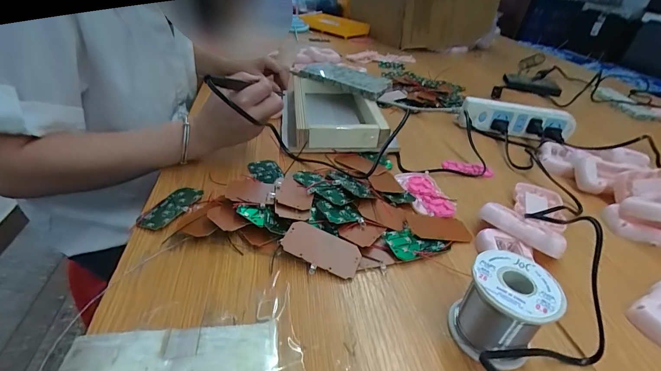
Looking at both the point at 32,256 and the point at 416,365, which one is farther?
the point at 32,256

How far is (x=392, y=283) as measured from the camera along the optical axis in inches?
12.28

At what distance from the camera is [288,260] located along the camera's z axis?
12.66 inches

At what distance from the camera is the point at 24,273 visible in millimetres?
1128

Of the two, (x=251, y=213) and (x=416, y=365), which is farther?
(x=251, y=213)

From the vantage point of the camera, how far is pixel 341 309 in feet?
0.926

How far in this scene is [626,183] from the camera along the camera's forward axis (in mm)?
452

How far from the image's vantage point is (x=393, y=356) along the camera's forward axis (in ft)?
0.830

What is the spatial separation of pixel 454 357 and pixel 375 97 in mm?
449

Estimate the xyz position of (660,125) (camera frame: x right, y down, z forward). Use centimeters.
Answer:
(74.7, -13.6, 76.2)

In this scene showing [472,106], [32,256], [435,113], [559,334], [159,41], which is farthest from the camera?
[32,256]

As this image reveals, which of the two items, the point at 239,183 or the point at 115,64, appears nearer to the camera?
the point at 239,183

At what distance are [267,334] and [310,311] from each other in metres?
0.039

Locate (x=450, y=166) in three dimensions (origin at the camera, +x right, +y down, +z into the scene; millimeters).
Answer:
(180, -29, 503)

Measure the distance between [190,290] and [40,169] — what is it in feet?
0.787

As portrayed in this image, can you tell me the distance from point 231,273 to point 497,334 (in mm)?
222

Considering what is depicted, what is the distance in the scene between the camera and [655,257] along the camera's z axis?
384 mm

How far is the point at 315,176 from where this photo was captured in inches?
16.01

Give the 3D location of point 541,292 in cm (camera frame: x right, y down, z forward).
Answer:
(14.8, 7.5, 23.6)

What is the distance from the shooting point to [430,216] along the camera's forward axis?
1.270ft

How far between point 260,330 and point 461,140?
0.549 meters

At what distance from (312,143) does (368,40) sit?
100.9 centimetres

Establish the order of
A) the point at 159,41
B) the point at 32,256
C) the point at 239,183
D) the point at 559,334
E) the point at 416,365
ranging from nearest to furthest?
the point at 416,365 → the point at 559,334 → the point at 239,183 → the point at 159,41 → the point at 32,256
